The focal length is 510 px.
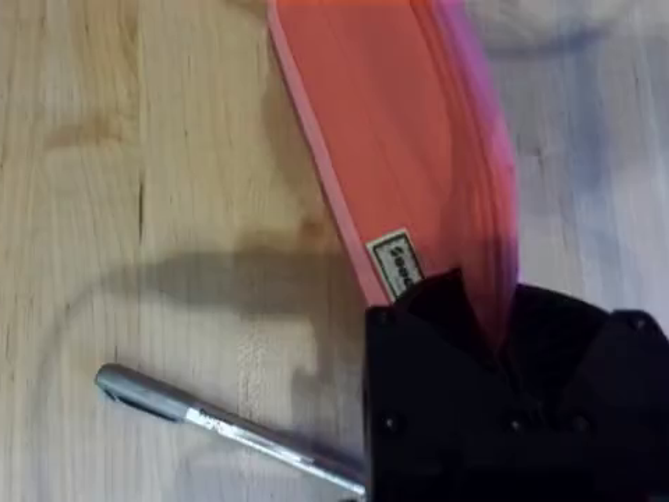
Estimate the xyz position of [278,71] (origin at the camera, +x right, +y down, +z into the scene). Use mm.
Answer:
(-30, -95, 273)

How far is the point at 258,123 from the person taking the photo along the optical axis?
0.269 metres

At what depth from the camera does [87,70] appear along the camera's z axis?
0.268m

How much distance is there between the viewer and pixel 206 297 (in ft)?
0.832

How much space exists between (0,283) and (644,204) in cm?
33.5

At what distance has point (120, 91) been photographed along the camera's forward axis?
0.267m

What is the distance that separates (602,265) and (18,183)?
30.3 cm

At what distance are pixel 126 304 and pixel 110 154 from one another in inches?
3.01

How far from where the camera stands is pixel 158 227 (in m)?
0.257

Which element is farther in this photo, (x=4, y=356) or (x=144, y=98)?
(x=144, y=98)

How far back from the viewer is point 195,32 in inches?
10.80

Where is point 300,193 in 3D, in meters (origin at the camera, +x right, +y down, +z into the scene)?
(-0.017, -0.030, 0.264)

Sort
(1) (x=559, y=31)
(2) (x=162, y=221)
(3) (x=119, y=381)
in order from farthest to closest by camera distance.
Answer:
(1) (x=559, y=31), (2) (x=162, y=221), (3) (x=119, y=381)

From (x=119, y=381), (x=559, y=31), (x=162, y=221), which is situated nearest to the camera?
(x=119, y=381)

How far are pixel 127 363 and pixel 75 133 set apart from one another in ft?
0.388

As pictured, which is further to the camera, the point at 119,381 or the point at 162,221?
the point at 162,221

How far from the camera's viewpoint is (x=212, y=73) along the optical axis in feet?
0.890

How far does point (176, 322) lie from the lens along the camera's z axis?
25.1 cm

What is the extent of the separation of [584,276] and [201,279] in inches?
7.88

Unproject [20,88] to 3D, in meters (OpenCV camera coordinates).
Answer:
(-0.158, -0.082, 0.264)

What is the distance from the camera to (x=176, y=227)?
25.8 centimetres

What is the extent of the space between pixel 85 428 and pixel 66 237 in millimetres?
92

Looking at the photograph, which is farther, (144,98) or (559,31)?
(559,31)
